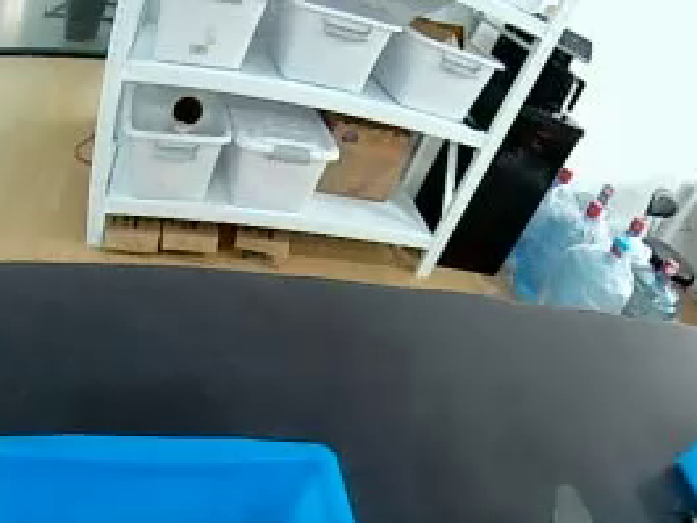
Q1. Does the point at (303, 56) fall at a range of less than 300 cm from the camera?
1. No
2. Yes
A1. 2

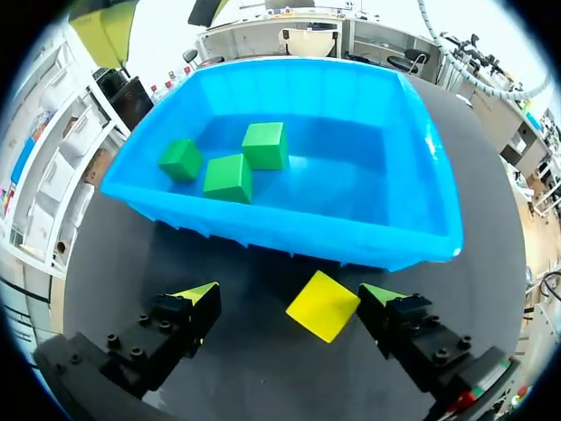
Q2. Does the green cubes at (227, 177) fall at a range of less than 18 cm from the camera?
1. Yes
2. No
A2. 1

